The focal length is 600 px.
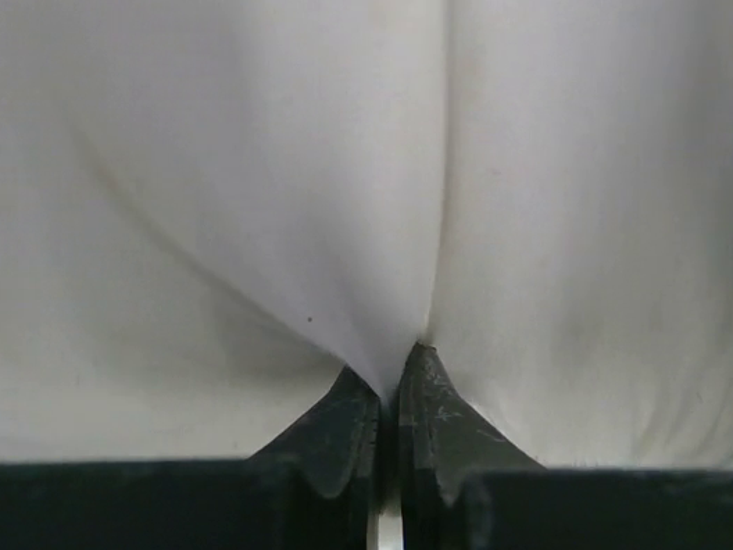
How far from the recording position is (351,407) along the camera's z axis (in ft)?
0.325

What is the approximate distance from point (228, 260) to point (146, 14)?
0.051 meters

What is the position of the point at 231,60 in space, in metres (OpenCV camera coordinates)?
(-0.026, -0.042, 0.120)

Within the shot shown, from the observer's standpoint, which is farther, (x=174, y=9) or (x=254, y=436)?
(x=254, y=436)

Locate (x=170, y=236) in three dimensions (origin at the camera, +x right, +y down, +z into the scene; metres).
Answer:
(-0.042, -0.008, 0.132)

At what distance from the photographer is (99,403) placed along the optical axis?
14.3cm

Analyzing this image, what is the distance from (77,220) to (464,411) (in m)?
0.090

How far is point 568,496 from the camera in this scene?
3.2 cm

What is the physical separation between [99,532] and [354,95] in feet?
0.347

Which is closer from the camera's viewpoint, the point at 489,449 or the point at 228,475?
the point at 228,475

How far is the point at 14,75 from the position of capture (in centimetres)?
12.0

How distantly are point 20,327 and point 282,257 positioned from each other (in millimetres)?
60

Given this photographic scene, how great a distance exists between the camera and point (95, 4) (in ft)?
0.383

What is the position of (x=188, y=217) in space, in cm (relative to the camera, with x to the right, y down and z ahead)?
(-3.8, -1.2, 13.1)

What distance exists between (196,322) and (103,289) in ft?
0.068

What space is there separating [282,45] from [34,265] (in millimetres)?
71

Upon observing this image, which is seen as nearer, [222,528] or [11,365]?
[222,528]

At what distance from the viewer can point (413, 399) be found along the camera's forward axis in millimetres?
104

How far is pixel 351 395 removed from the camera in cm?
10.5

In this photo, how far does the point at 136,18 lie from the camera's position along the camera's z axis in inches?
4.62

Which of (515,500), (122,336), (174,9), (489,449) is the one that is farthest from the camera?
(122,336)

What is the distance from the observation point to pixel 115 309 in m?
0.136

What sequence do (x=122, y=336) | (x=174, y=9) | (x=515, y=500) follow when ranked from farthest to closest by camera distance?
1. (x=122, y=336)
2. (x=174, y=9)
3. (x=515, y=500)
